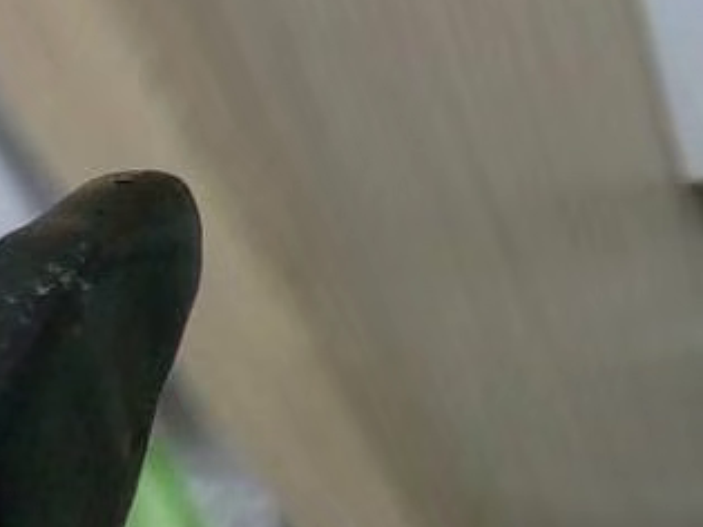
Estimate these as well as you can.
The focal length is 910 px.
Relative to the camera, the point at [155, 360] sits at a depth of 3.5 in.
As far as I can tell, the point at [70, 302] is 2.8 in from the camera.
The point at [101, 215] sits 3.3 in from the camera.
The depth at the point at [193, 260] is 4.0 in.
Relative to the camera, the point at [50, 331] sits at a depth of 2.7 in.
